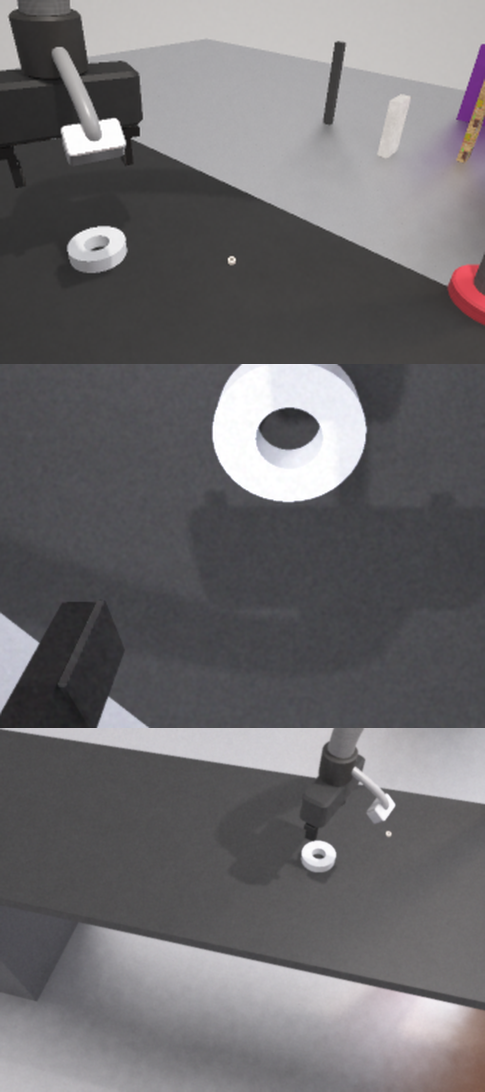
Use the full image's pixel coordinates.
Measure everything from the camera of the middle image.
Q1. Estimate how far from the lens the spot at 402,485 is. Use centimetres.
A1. 22.3 cm

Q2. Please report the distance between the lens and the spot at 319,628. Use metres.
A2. 0.318 m

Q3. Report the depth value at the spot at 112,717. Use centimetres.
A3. 229.0 cm

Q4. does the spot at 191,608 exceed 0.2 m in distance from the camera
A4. yes

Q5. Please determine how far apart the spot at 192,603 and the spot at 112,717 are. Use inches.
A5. 89.1 in

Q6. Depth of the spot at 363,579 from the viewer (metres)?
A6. 0.276 m

